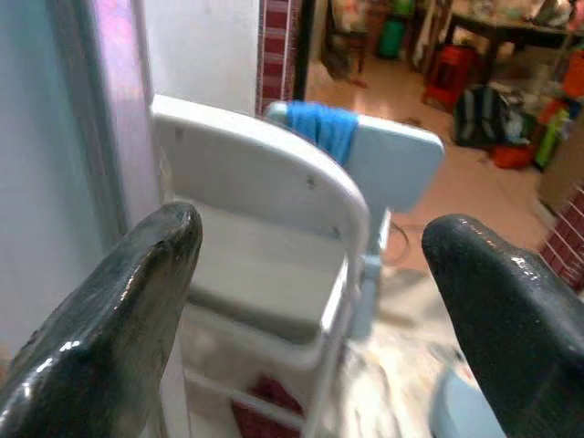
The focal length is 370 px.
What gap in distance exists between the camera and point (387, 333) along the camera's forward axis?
106.2 centimetres

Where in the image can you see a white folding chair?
[274,238]

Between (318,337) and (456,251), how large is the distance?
0.50 m

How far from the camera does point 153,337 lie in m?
0.07

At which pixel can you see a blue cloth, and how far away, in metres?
[318,128], 0.694 metres

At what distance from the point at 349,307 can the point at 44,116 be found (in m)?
0.46

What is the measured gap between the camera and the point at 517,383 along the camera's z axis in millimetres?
67

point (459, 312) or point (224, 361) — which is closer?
point (459, 312)

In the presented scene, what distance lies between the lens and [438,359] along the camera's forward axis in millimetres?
1006

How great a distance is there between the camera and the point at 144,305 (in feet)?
0.22

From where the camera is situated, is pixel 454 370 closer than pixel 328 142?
No

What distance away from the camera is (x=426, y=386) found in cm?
94.0

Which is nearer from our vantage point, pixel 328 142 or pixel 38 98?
pixel 38 98

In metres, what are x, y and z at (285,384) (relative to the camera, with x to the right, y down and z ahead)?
(-0.011, 0.374, 0.814)

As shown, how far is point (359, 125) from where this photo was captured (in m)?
0.69

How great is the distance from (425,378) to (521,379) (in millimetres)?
1026

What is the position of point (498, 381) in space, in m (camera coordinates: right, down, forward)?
(0.042, 0.033, 0.072)

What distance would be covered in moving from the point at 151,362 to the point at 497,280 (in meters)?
0.07

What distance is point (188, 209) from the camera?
94 mm
